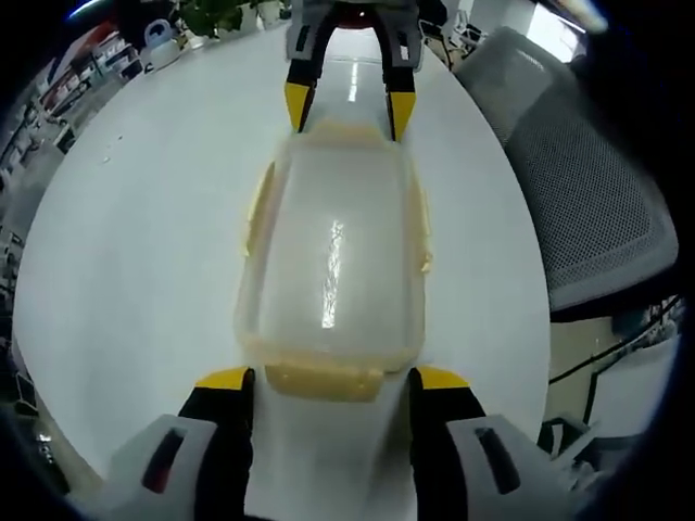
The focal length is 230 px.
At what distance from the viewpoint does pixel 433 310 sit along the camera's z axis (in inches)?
5.40

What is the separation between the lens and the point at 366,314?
0.444 ft

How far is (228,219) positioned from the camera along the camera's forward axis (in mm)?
156

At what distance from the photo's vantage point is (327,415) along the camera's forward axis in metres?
0.11

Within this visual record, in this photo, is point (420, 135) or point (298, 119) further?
point (420, 135)

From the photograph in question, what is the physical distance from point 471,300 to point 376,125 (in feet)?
0.59

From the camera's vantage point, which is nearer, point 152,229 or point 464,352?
point 464,352

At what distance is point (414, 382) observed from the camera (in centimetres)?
9.9

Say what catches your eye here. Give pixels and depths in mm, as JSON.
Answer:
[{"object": "closed container", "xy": [332, 261], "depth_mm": 146}]

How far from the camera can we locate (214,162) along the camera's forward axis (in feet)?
0.58

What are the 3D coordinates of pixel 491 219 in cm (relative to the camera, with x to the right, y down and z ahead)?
(12.7, -3.7, 16.4)

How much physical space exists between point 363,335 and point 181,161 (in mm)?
240

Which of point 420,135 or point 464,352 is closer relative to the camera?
point 464,352

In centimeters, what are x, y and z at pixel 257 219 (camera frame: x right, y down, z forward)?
(-6.0, -3.1, 15.5)

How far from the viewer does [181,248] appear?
147 mm

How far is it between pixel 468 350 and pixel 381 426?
74 mm

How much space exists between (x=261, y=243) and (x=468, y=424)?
0.15 m

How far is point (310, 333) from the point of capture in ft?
0.43
